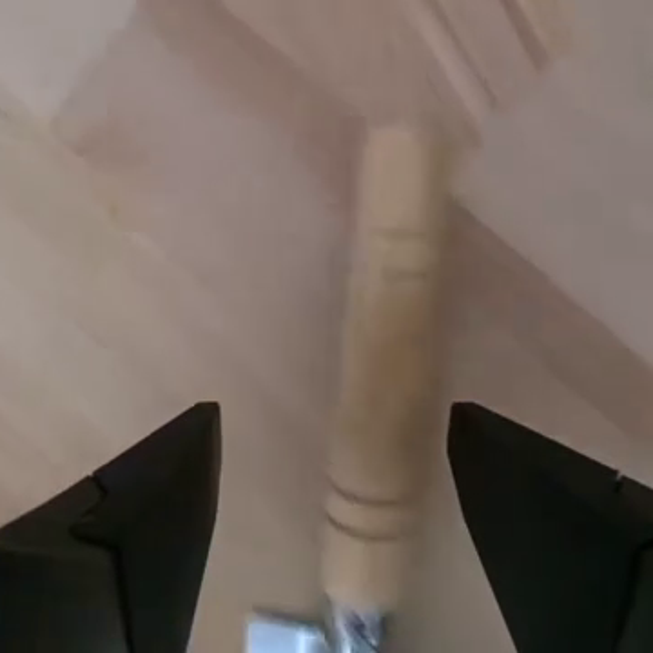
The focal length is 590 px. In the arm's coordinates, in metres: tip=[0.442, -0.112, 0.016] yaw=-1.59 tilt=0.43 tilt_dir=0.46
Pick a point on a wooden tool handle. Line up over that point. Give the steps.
Wooden tool handle: at (387, 345)
Where the gripper would land: (350, 421)
Error right in the picture ≈ 0.008 m
Error up in the picture ≈ 0.016 m
Picture right, in the arm's axes = (cos(yaw), sin(yaw)) = (cos(-1.59), sin(-1.59)) = (-0.019, -1.000)
Picture up, in the arm's axes = (-sin(yaw), cos(yaw)) = (1.000, -0.019)
Move = error right · picture right + error up · picture up = 0.008 · (-0.019, -1.000) + 0.016 · (1.000, -0.019) = (0.016, -0.008) m
Goal = tip + move = (0.442, -0.112) + (0.016, -0.008) = (0.458, -0.120) m
Distance to move = √(0.016² + (-0.008)²) = 0.018 m
Already lined up (within 0.02 m)? 0.018 < 0.02, so yes
